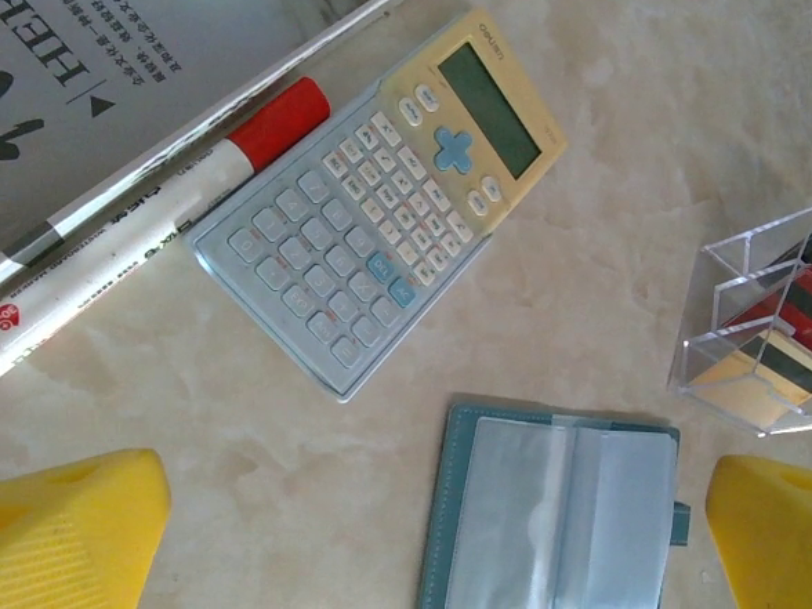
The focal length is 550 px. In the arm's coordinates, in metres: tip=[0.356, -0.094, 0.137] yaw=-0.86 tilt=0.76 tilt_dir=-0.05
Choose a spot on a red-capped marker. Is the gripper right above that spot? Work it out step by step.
Red-capped marker: at (152, 223)
Going straight down, the gripper lands at: (251, 395)
Offset right in the image: about -0.036 m
Offset up in the image: about 0.058 m
Image right, in the arm's axes = (cos(yaw), sin(yaw)) = (cos(-0.86), sin(-0.86)) = (0.652, -0.758)
Image up, in the arm's axes = (-sin(yaw), cos(yaw)) = (0.758, 0.652)
Move = offset right * image right + offset up * image up = -0.036 * (0.652, -0.758) + 0.058 * (0.758, 0.652) = (0.020, 0.065) m
Goal = tip + move = (0.356, -0.094) + (0.020, 0.065) = (0.376, -0.029) m
Distance to move = sqrt(0.020^2 + 0.065^2) = 0.068 m
Lined up (within 0.02 m)? 0.068 >= 0.02, so no
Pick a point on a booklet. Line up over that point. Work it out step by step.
Booklet: at (124, 43)
Going straight down, the gripper lands at: (251, 395)
Offset right in the image: about -0.047 m
Offset up in the image: about 0.101 m
Image right, in the arm's axes = (cos(yaw), sin(yaw)) = (cos(-0.86), sin(-0.86)) = (0.652, -0.758)
Image up, in the arm's axes = (-sin(yaw), cos(yaw)) = (0.758, 0.652)
Move = offset right * image right + offset up * image up = -0.047 * (0.652, -0.758) + 0.101 * (0.758, 0.652) = (0.046, 0.101) m
Goal = tip + move = (0.356, -0.094) + (0.046, 0.101) = (0.402, 0.007) m
Distance to move = sqrt(0.046^2 + 0.101^2) = 0.111 m
Already lined up (within 0.02 m)? 0.111 >= 0.02, so no
